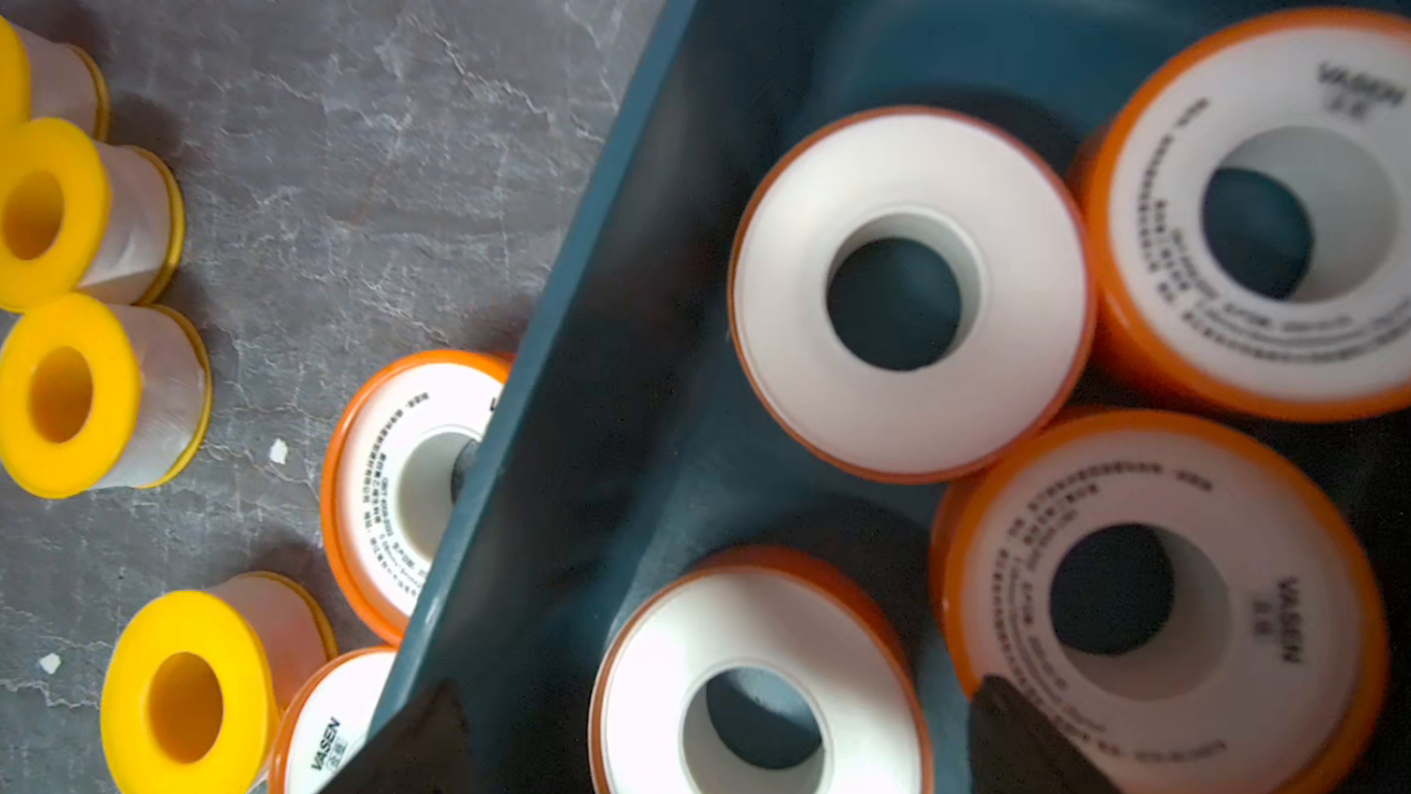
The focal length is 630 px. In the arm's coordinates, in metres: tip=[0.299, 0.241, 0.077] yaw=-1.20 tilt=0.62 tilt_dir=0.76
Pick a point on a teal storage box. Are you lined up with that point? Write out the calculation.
Teal storage box: at (597, 249)
Where the gripper would land if lowered vertically: (757, 641)
Offset right in the image ≈ -0.020 m
Offset up in the image ≈ 0.069 m
Image right, in the arm's axes = (cos(yaw), sin(yaw)) = (cos(-1.20), sin(-1.20)) = (0.362, -0.932)
Image up, in the arm's axes = (-sin(yaw), cos(yaw)) = (0.932, 0.362)
Move = offset right × image right + offset up × image up = -0.020 × (0.362, -0.932) + 0.069 × (0.932, 0.362) = (0.057, 0.044) m
New position = tip + move = (0.299, 0.241) + (0.057, 0.044) = (0.356, 0.285) m
Length of the move = √(0.057² + 0.044²) = 0.072 m
Lined up (within 0.02 m)? 0.072 ≥ 0.02, so no
